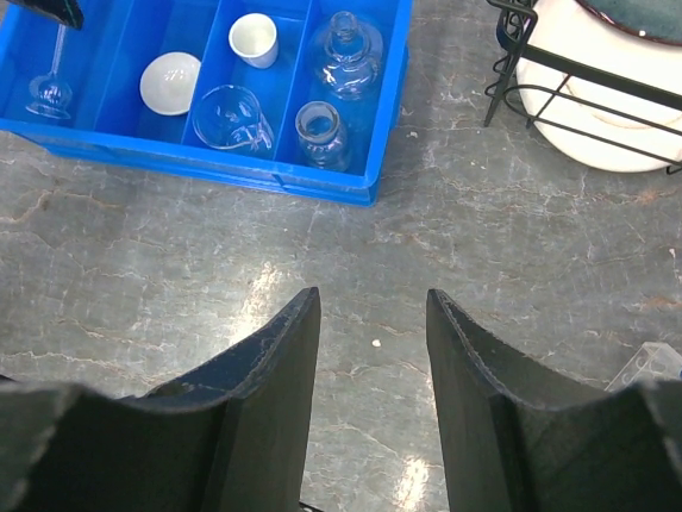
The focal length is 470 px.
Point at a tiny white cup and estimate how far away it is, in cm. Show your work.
Location: (252, 37)
Opposite edges: (253, 13), (253, 66)
Span in pixels = 66 − 13 = 53 px
True span ≈ 5.0 cm
Distance from the camera = focal length × true span ÷ span in pixels = 470 × 5.0 ÷ 53 = 44.3 cm
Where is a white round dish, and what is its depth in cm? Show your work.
Location: (170, 77)
Opposite edges: (159, 114), (176, 53)
Span in pixels = √((176 − 159)² + (114 − 53)²) = 63 px
True span ≈ 6.3 cm
Distance from the camera = focal length × true span ÷ span in pixels = 470 × 6.3 ÷ 63 = 47.0 cm
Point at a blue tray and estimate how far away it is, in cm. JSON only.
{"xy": [151, 1], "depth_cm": 45.4}
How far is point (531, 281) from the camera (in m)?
0.429
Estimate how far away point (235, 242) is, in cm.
44.4
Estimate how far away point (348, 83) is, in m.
0.422
